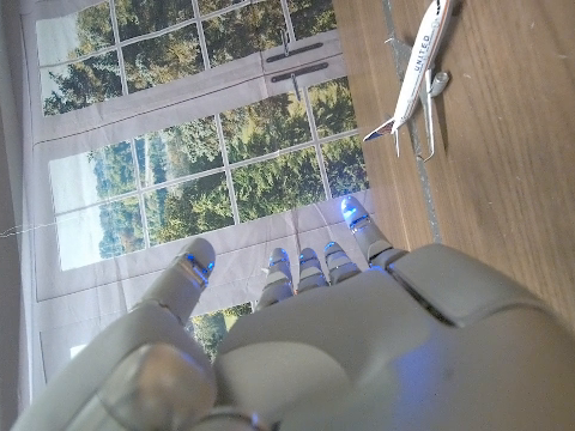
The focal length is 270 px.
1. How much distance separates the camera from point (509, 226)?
Approximately 6.4 in
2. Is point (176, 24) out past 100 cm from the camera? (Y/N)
N
